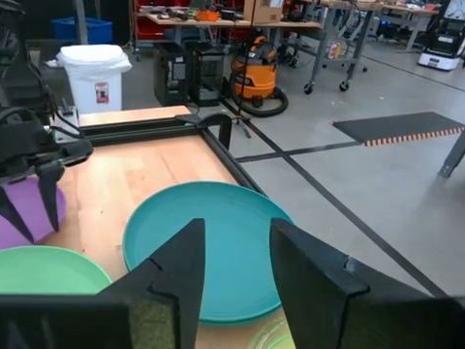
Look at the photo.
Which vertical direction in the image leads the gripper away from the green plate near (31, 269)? Up.
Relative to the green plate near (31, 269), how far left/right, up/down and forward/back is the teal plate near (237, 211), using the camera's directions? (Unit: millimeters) Right: 275 mm / up: 64 mm / forward: 104 mm.
